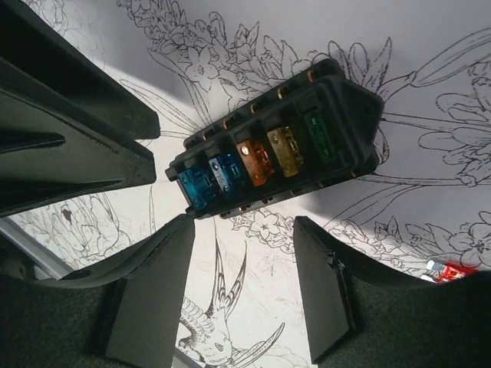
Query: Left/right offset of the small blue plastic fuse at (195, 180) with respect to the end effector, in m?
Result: Probably 0.019 m to the left.
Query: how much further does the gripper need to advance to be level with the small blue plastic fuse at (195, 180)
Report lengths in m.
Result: 0.011 m more.
